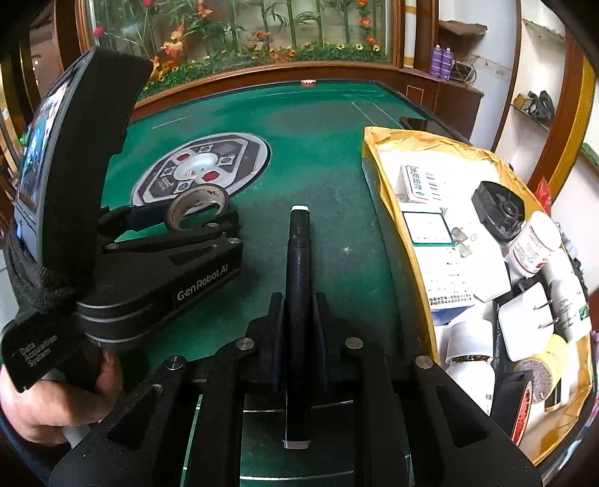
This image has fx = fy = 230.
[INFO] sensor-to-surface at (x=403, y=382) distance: 63 millimeters
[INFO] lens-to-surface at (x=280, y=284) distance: 152 millimeters
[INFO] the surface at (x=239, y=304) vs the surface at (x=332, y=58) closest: The surface at (x=239, y=304)
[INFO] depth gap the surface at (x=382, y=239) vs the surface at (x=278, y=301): 60 millimeters
